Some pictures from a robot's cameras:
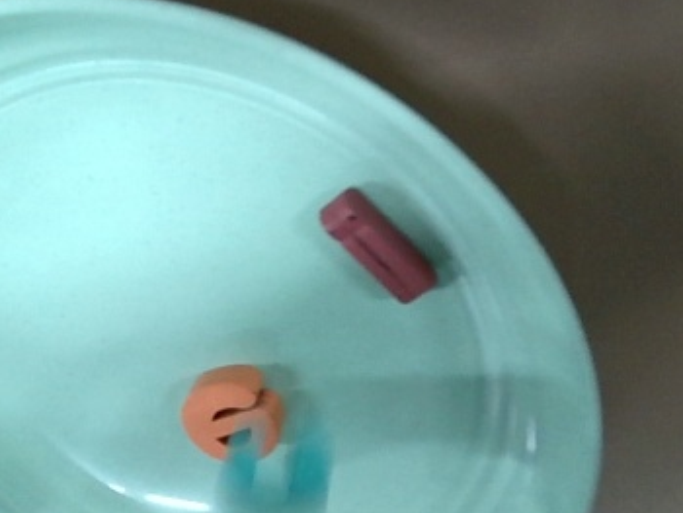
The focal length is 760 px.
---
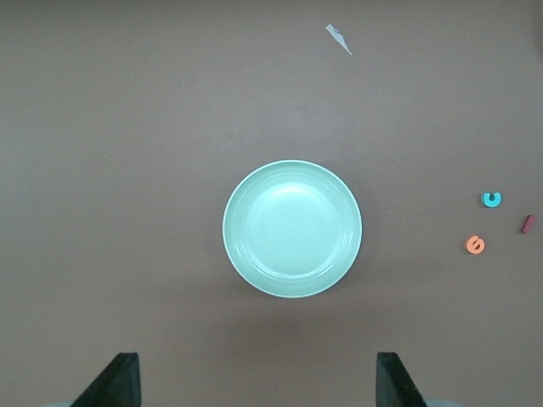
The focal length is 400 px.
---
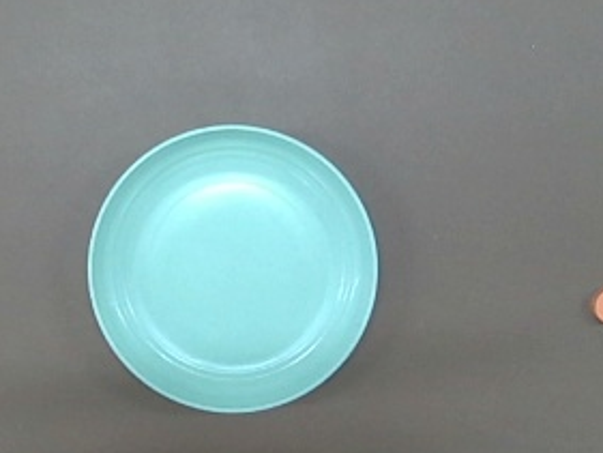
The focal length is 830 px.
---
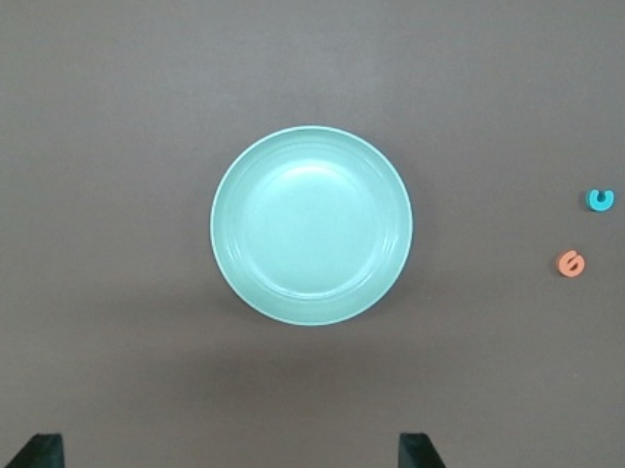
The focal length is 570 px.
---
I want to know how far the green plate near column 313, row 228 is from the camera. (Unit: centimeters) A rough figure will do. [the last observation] approx. 57 centimetres
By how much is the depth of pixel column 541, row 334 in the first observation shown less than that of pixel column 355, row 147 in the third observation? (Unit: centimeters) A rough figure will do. 45 centimetres
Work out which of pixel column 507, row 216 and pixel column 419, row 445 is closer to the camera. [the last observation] pixel column 419, row 445
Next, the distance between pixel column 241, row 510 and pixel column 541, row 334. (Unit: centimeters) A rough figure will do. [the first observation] approx. 10 centimetres
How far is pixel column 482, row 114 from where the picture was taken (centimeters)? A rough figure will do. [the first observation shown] approx. 15 centimetres
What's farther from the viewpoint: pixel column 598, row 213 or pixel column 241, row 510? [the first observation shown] pixel column 241, row 510
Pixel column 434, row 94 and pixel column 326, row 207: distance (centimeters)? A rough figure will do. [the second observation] approx. 23 centimetres
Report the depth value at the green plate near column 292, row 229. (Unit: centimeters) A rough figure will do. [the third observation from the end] approx. 58 centimetres
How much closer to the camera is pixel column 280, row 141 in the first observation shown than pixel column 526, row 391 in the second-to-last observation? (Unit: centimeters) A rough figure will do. 47 centimetres
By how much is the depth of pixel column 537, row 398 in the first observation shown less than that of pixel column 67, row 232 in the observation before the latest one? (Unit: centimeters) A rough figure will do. 42 centimetres
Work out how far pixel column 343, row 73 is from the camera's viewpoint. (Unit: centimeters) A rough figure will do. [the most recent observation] approx. 56 centimetres
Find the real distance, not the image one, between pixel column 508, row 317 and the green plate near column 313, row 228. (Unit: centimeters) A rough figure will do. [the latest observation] approx. 23 centimetres
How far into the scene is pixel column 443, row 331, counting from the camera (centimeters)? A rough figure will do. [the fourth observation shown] approx. 60 centimetres
